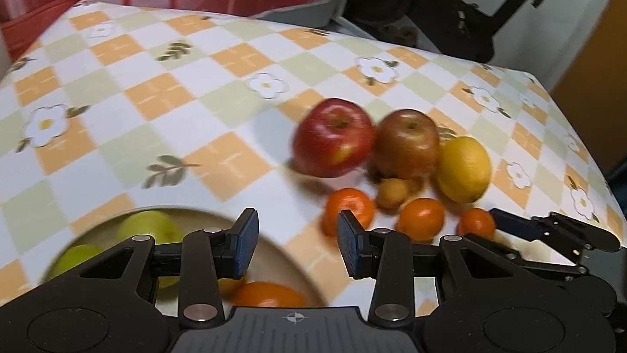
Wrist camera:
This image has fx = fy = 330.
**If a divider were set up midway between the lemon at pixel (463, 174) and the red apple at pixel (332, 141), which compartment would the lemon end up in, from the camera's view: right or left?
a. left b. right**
b.

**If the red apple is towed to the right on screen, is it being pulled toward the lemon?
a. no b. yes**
b.

